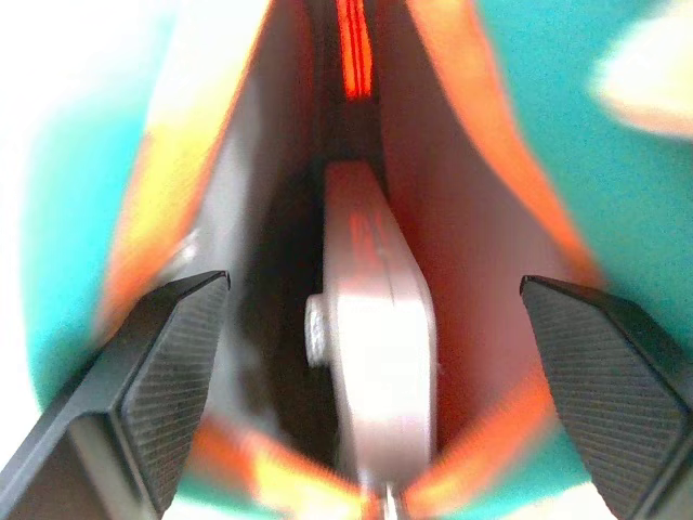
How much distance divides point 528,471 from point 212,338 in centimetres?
7.4

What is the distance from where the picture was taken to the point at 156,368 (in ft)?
0.214

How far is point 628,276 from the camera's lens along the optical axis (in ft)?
0.257

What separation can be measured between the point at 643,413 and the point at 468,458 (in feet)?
0.172

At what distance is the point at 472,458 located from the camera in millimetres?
104

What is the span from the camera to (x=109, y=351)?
0.065 meters

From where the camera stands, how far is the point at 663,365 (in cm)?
6.1

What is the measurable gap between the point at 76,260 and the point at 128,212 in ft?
0.039

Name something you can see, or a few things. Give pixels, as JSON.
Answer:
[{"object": "white box", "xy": [375, 368]}]

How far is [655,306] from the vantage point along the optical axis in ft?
0.243

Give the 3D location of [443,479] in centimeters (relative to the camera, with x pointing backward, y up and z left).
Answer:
(-11.2, -5.7, -2.6)

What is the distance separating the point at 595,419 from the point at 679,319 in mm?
22

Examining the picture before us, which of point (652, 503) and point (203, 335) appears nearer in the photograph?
point (652, 503)

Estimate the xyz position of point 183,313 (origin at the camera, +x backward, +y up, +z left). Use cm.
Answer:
(-7.4, -0.9, 2.8)

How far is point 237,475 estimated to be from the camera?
104 millimetres

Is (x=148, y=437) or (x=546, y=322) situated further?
(x=546, y=322)

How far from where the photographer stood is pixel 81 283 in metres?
0.068
